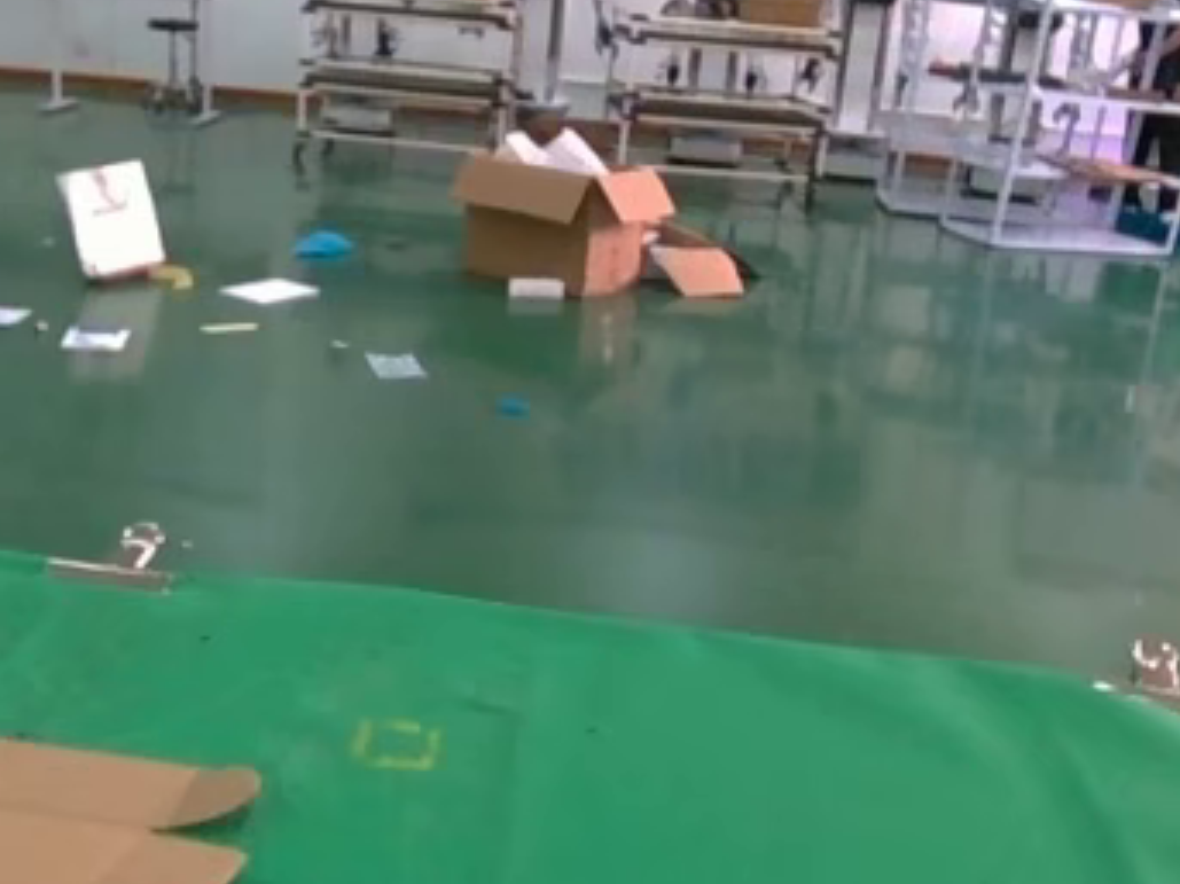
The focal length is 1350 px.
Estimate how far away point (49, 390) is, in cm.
321.7
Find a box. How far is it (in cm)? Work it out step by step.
Position in the image: (534, 221)
Edge pixels: (466, 218), (644, 235)
Size in pixels = sqrt((644 - 466)**2 + (235 - 218)**2) = 179 px
True size ~ 59.0 cm
Depth = focal length * true size / size in pixels = 1350 * 59.0 / 179 = 445.0 cm
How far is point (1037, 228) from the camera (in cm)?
563.5
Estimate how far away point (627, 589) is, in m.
2.537
